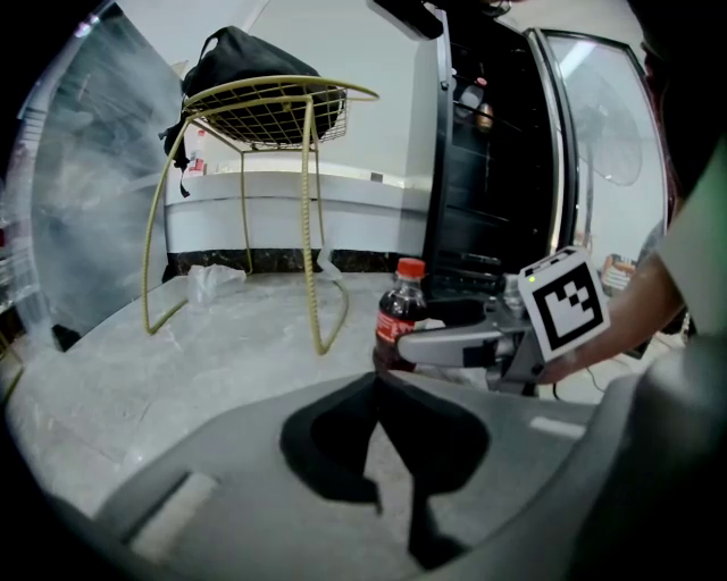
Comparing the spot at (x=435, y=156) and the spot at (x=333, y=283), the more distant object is the spot at (x=333, y=283).
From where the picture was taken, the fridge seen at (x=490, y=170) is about 52.5 cm away.
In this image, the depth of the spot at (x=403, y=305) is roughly 18.4 cm.
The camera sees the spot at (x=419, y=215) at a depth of 38.8 cm.
